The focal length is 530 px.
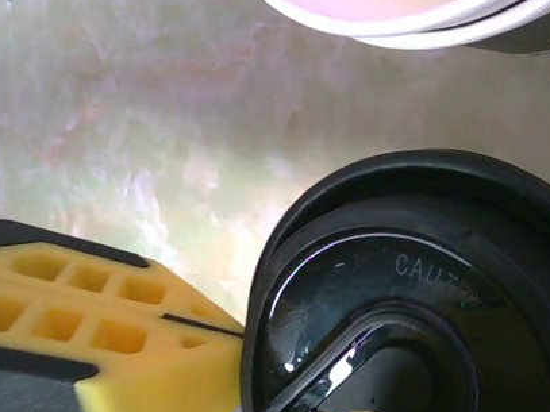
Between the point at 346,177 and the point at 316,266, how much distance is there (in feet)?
0.069

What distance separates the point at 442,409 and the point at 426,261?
1.04 inches

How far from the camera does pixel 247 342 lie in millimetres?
114

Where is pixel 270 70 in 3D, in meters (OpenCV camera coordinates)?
(-0.001, -0.065, 0.261)

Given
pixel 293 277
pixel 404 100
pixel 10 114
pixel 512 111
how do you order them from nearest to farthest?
pixel 293 277 → pixel 512 111 → pixel 404 100 → pixel 10 114

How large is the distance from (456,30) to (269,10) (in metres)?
0.180

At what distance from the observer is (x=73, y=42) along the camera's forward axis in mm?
360

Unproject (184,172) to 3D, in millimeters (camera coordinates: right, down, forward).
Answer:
(-50, -19, 306)

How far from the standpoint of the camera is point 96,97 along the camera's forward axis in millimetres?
351

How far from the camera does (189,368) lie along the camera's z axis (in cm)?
10.9

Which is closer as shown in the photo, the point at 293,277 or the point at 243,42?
the point at 293,277

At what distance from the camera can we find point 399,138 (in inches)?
8.69

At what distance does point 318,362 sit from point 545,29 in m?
0.091

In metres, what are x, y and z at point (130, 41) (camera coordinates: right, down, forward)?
(-0.084, -0.096, 0.325)

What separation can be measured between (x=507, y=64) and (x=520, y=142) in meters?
0.030

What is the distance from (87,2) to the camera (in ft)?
1.138

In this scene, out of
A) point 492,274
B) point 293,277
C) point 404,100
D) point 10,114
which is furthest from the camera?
point 10,114

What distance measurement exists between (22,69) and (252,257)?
0.796 feet

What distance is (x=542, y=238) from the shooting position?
8.8cm

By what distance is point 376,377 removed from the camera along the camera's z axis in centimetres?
9.5

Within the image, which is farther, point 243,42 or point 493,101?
point 243,42

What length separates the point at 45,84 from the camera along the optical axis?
386 mm

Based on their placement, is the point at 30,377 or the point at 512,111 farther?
the point at 512,111
